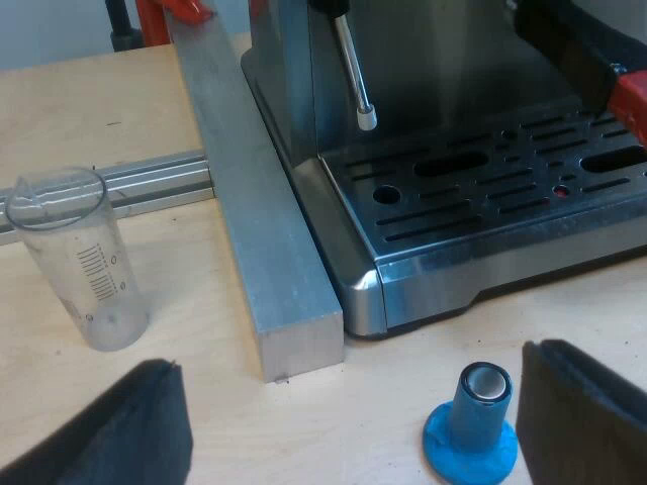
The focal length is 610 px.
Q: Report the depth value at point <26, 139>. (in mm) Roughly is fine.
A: 574
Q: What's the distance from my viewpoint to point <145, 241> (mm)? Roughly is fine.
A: 467
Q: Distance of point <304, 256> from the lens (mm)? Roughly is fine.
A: 380
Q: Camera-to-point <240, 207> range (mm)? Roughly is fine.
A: 415
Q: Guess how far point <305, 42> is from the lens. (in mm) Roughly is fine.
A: 392
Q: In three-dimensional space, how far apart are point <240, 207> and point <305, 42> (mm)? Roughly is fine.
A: 115
